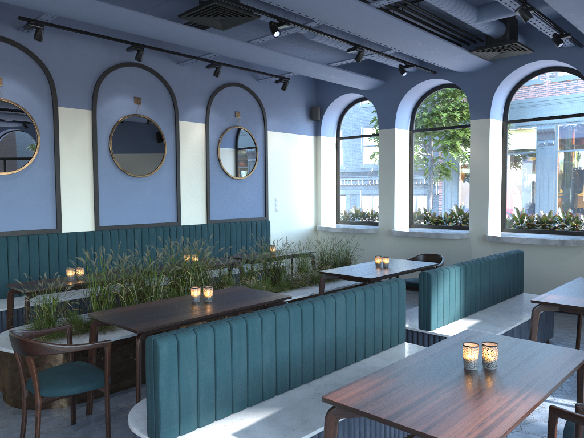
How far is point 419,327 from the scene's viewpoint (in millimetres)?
4325

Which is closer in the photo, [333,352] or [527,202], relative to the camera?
[333,352]

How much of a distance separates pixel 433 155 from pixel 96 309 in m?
6.11

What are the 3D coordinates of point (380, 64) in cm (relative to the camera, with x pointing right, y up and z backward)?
(149, 261, -856)

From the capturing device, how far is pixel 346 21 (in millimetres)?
5198

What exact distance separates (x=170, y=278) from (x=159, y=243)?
82.5 inches

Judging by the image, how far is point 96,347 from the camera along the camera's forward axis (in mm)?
3103

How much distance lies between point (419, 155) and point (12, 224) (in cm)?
622

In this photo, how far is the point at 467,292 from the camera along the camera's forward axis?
4738 millimetres

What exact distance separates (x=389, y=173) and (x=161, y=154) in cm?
375

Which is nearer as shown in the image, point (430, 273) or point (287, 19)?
point (430, 273)

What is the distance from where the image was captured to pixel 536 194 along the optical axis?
7.41 m

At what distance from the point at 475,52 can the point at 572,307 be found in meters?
3.99

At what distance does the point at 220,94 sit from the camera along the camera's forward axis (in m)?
7.91

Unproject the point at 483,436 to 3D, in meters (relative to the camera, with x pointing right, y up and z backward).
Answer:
(0.68, -0.78, -1.81)

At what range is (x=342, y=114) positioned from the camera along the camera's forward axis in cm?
975

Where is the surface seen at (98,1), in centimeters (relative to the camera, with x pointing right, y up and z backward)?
(-186, 208, -486)

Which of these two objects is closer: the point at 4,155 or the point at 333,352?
the point at 333,352

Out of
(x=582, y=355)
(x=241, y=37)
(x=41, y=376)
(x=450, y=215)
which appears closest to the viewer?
(x=582, y=355)

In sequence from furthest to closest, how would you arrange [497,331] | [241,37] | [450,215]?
[450,215] > [241,37] > [497,331]

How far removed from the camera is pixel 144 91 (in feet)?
22.8

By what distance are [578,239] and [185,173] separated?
542 centimetres

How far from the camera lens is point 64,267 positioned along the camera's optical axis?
6.16 meters
